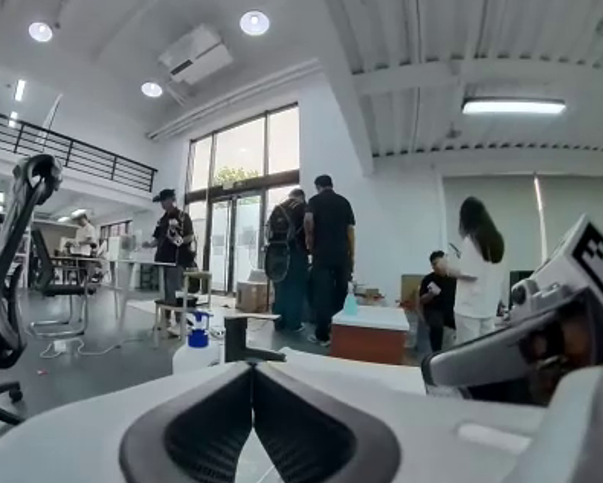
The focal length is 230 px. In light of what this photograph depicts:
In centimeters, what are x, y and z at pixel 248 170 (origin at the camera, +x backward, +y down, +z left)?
(-517.7, -168.2, 120.8)

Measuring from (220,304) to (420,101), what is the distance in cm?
426.3

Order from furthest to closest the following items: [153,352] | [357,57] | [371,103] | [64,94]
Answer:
1. [64,94]
2. [371,103]
3. [357,57]
4. [153,352]

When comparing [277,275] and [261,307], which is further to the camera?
[261,307]

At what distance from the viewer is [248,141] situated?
5.29 m

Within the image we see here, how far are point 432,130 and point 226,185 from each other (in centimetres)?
430.8

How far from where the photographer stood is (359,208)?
155.13 inches

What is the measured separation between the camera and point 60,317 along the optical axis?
165.1 cm

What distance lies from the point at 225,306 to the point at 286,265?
1.88 metres

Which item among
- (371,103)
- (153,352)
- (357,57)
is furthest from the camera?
(371,103)

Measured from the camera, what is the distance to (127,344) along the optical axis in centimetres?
150.9

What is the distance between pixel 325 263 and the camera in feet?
8.02

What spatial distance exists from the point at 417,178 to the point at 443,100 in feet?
5.03

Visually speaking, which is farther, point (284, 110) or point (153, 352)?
point (284, 110)

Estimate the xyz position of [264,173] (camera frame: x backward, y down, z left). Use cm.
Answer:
(-500.4, -152.8, 78.3)

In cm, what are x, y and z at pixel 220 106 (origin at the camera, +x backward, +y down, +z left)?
(-492.1, -333.2, 183.5)

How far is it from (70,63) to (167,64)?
2.44 meters

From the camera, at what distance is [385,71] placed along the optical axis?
193.9 cm

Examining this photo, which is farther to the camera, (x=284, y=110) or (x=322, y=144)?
(x=284, y=110)

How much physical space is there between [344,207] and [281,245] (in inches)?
33.50

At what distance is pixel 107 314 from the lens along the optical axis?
2.17m

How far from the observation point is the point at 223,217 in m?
5.23

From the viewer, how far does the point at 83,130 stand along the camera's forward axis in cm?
368.0
